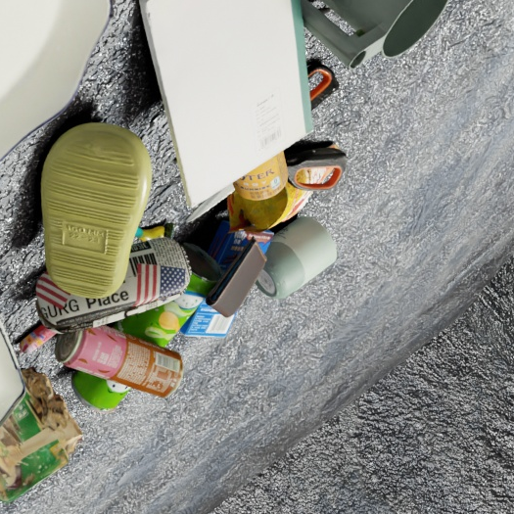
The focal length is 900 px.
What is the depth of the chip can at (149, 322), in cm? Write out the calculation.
Edge pixels: (208, 254), (86, 401)
Real size parallel to the image plane ≈ 23.5 cm
Size in the image = √((208 − 86)² + (401 − 254)²) = 191 px
Depth = focal length × real size / size in the image = 900 × 23.5 / 191 = 110.7 cm
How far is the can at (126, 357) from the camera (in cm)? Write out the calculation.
Edge pixels: (57, 337), (182, 377)
Real size parallel to the image plane ≈ 15.1 cm
Size in the image = √((182 − 57)² + (377 − 337)²) = 131 px
Depth = focal length × real size / size in the image = 900 × 15.1 / 131 = 103.7 cm
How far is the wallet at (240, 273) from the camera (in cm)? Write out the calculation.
Edge pixels: (262, 251), (215, 310)
Real size parallel to the image plane ≈ 9.3 cm
Size in the image = √((262 − 215)² + (310 − 251)²) = 75 px
Depth = focal length × real size / size in the image = 900 × 9.3 / 75 = 111.6 cm
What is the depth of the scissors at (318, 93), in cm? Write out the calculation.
Edge pixels: (318, 59), (190, 222)
Real size parallel to the image plane ≈ 22.3 cm
Size in the image = √((318 − 190)² + (222 − 59)²) = 207 px
Depth = focal length × real size / size in the image = 900 × 22.3 / 207 = 97.0 cm
